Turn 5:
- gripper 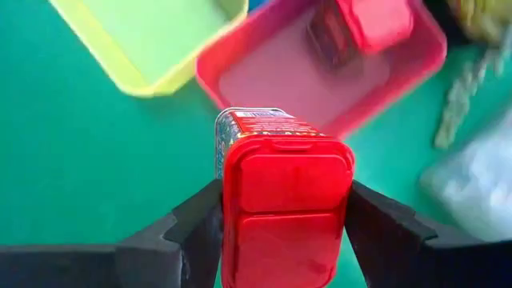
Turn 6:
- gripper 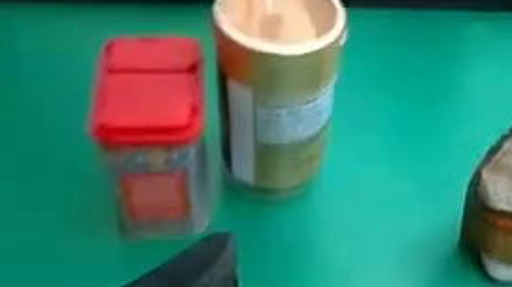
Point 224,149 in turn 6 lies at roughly 13.8 inches from the camera.
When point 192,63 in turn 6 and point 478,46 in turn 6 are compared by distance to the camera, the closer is point 192,63 in turn 6.
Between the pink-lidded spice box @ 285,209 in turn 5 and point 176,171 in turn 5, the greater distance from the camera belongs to point 176,171 in turn 5.
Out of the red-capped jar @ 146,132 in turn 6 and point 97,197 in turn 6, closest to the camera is the red-capped jar @ 146,132 in turn 6.
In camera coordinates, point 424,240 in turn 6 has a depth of 13.2 inches.
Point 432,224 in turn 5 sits 2.6 inches from the camera.
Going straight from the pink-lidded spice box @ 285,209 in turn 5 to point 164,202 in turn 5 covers 9.3 inches.
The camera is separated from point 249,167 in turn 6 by 13.2 inches.
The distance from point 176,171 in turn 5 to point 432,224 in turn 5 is 10.2 inches.
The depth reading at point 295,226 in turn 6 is 13.5 inches.
